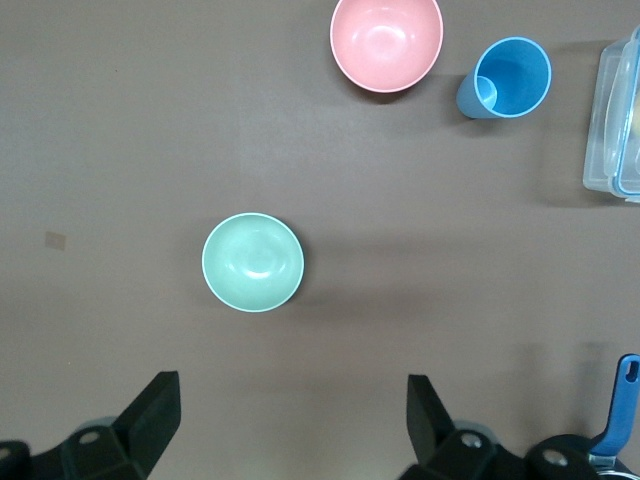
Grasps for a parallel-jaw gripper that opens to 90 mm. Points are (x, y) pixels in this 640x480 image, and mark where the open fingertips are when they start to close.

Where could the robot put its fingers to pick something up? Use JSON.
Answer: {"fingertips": [[487, 45], [519, 118]]}

